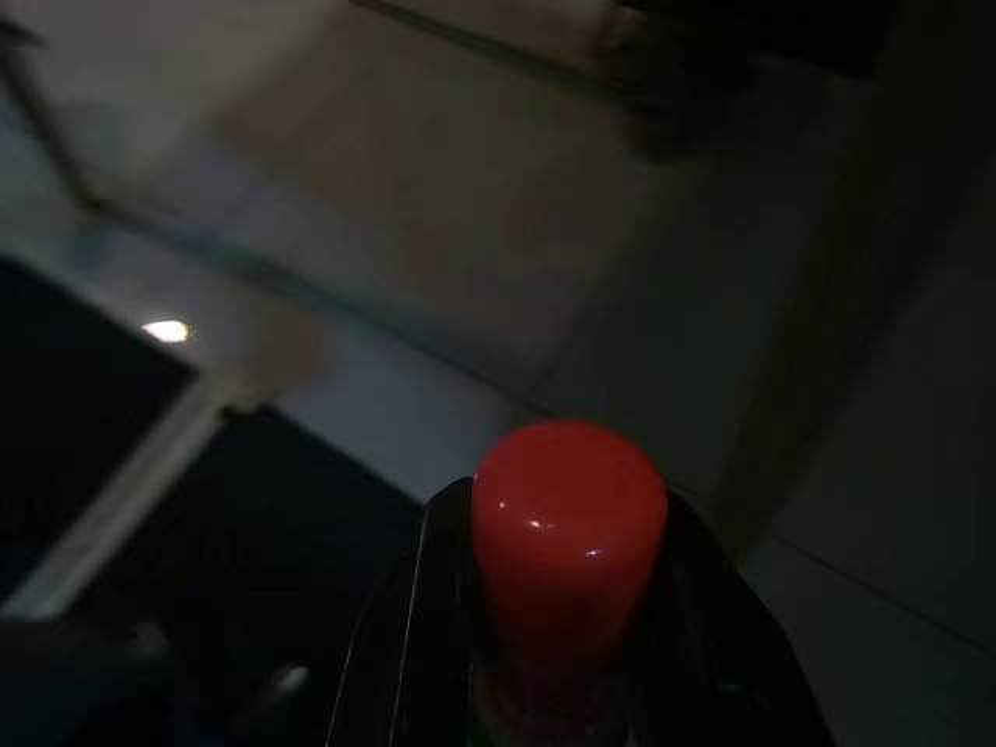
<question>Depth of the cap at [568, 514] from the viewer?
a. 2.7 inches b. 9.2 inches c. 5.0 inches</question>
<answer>a</answer>
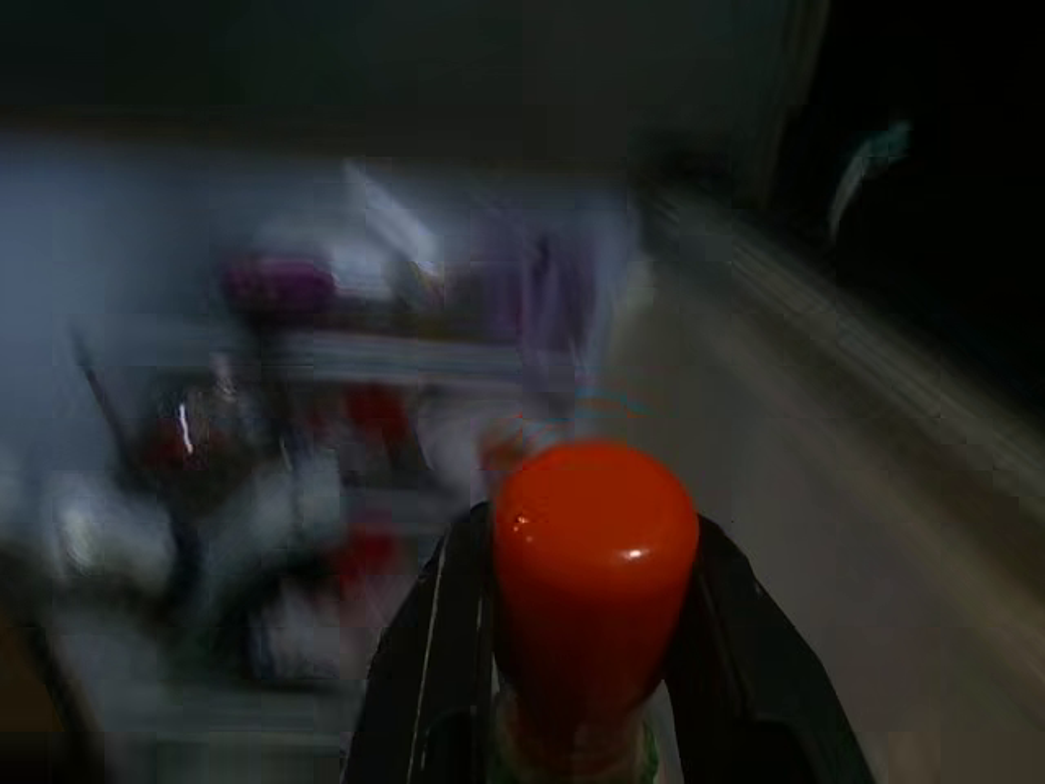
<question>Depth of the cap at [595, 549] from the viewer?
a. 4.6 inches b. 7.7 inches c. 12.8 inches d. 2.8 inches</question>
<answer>d</answer>
